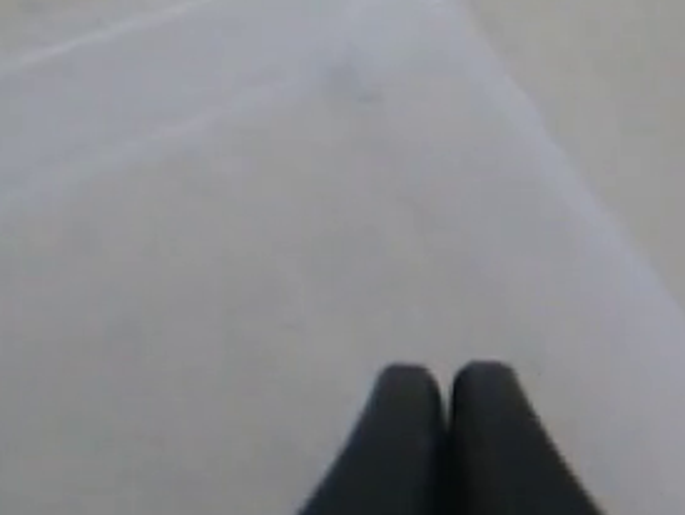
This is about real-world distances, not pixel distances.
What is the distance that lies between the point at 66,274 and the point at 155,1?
92 millimetres

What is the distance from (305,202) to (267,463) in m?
0.073

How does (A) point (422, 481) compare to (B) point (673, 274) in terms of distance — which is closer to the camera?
(A) point (422, 481)

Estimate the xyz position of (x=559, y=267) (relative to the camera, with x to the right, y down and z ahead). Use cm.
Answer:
(6.3, 0.3, 35.5)

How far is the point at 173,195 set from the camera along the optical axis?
0.324m

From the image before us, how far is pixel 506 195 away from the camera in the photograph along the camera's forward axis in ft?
1.185

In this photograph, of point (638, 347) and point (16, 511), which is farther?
point (638, 347)

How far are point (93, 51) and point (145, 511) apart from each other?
0.127 m

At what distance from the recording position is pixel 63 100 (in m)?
0.328

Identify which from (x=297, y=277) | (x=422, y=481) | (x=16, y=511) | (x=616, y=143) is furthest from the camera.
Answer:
(x=616, y=143)

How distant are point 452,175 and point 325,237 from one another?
0.048m

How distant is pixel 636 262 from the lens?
14.36 inches

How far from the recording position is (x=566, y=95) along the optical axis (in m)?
0.389

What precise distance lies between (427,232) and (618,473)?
3.25 inches

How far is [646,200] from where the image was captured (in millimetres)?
378

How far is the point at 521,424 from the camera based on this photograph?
10.4 centimetres

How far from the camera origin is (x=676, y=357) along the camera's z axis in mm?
353

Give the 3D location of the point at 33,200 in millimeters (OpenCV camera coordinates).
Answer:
(-75, -15, 311)

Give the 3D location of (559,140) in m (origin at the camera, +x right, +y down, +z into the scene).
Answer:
(0.068, -0.036, 0.379)

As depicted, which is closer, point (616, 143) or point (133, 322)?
point (133, 322)

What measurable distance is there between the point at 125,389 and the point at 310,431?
4.5 cm

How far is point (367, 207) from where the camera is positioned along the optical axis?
1.122 feet

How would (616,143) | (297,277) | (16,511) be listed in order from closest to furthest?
(16,511)
(297,277)
(616,143)
